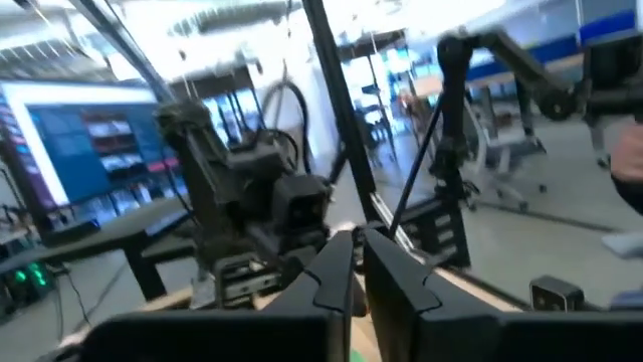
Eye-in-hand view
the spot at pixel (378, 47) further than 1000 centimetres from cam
No.
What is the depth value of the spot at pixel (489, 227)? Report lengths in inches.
95 inches, roughly.
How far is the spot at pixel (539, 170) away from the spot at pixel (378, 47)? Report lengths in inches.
My estimate is 101 inches.
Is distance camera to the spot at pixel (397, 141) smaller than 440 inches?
Yes.
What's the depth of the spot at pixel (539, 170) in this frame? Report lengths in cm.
Roughly 315 centimetres from the viewpoint.
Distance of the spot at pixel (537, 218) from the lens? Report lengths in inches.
91 inches or so.
